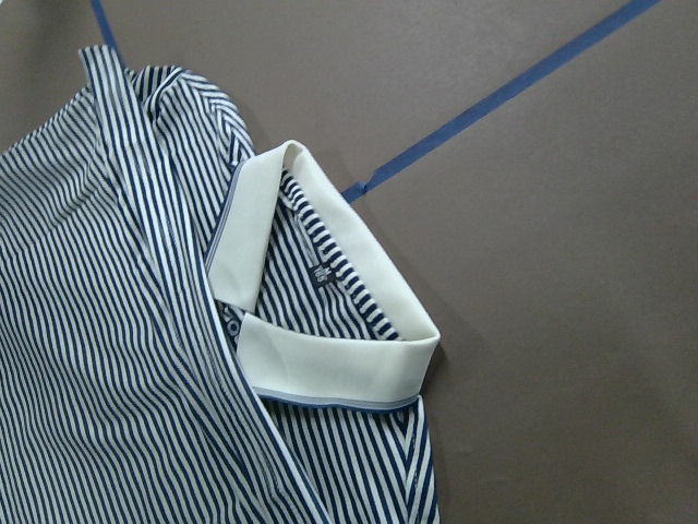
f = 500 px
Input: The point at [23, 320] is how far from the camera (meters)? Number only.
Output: 0.394
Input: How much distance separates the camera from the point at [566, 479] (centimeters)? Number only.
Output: 24.6
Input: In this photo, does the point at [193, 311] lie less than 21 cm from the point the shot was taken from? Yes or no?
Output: no
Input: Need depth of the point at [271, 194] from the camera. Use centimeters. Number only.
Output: 33.4
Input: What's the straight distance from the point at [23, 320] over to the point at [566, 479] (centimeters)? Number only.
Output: 39.5
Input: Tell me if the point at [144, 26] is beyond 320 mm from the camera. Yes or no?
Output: yes
